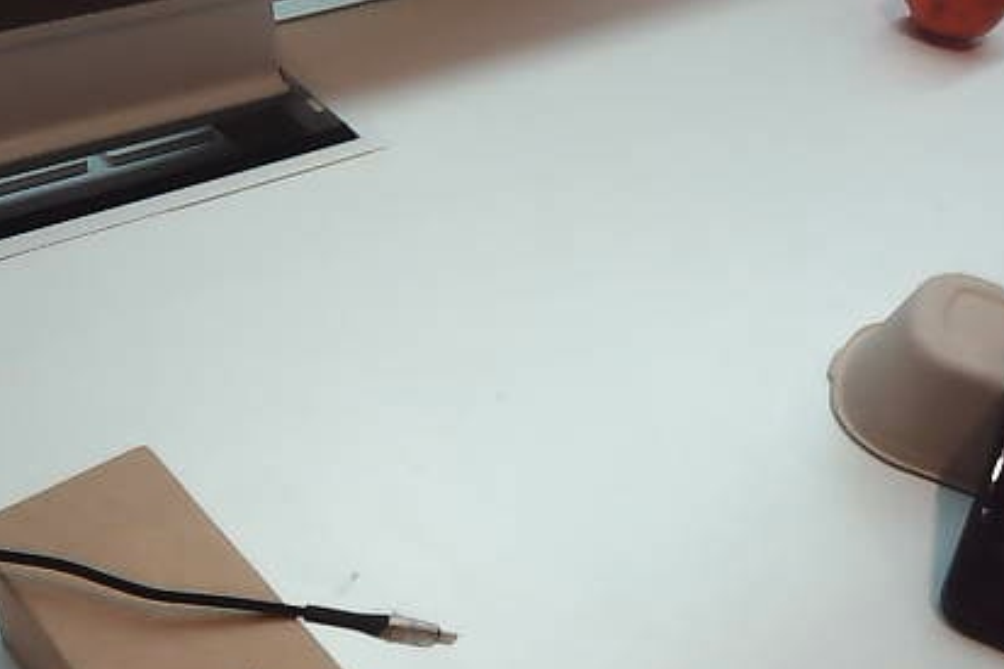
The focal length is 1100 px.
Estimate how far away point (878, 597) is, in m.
0.458
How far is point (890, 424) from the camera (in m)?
0.517
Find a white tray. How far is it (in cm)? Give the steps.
Location: (934, 375)
Edge pixels: (892, 466), (956, 272)
Size in the image = √((956 − 892)² + (466 − 272)²) = 204 px
Physical size ≈ 10.0 cm
Distance = focal length × physical size ÷ size in the image = 1100 × 10.0 ÷ 204 = 53.9 cm
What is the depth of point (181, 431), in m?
0.486
